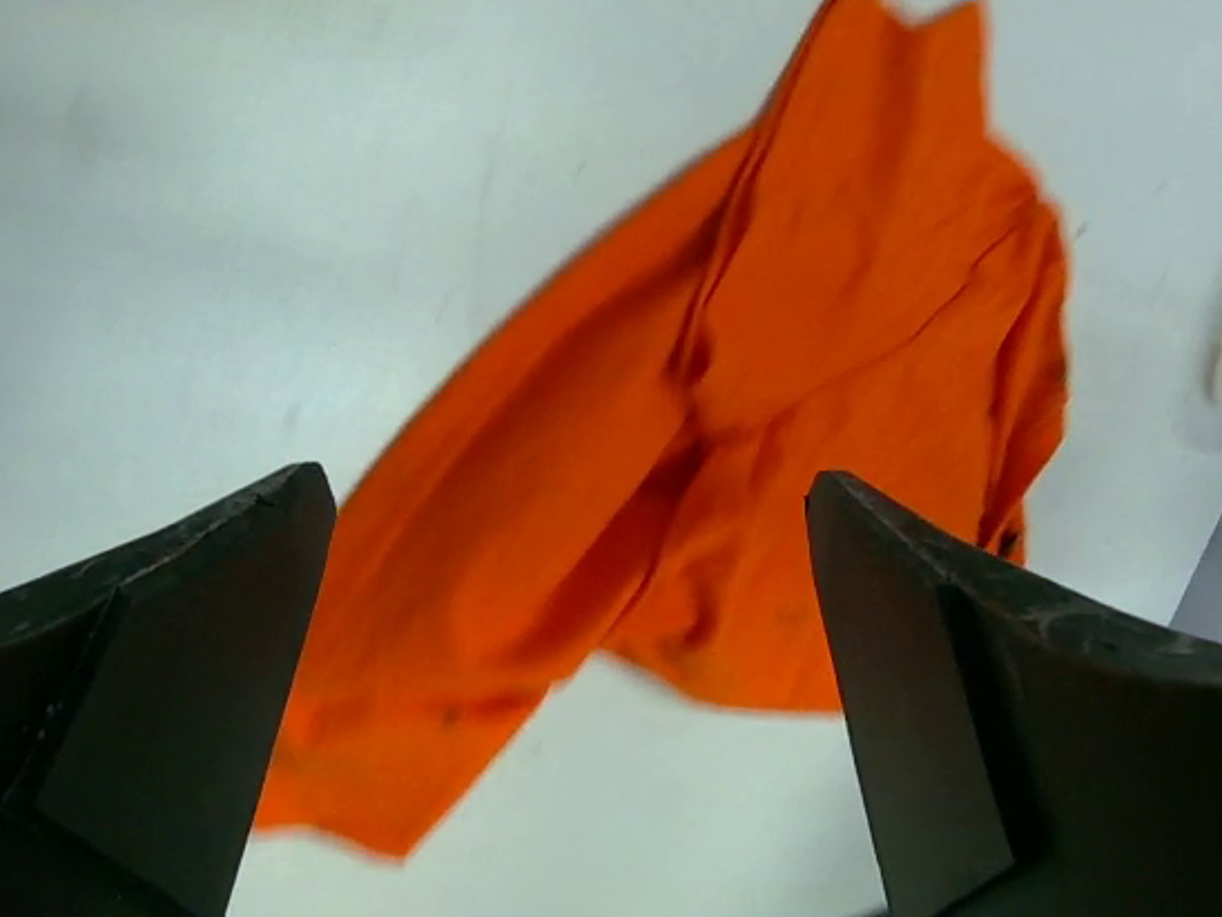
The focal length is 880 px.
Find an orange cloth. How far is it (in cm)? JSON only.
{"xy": [839, 297], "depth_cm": 35.8}
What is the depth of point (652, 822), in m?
0.43
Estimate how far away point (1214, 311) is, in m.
0.58
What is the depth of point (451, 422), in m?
0.28
